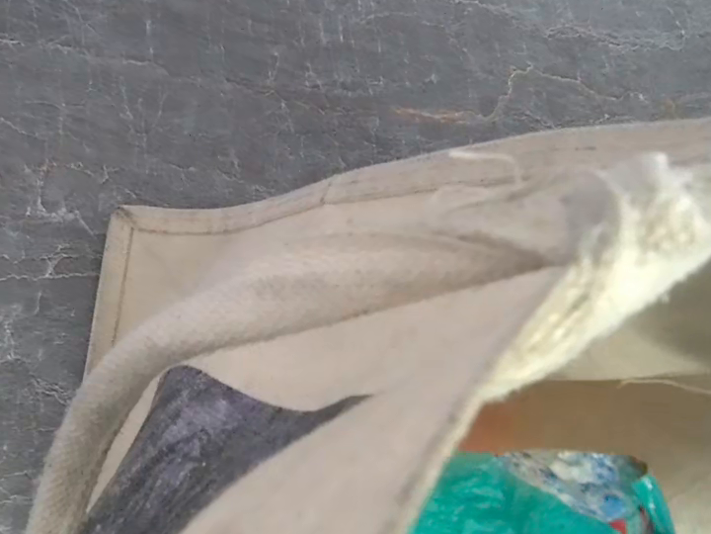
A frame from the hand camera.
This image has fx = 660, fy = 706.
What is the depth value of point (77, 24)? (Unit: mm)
364
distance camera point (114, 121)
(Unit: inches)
14.1
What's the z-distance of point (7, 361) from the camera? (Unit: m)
0.299
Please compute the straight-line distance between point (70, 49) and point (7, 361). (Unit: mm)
167
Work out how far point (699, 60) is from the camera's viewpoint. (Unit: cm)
60.5
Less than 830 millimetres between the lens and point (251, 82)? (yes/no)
yes
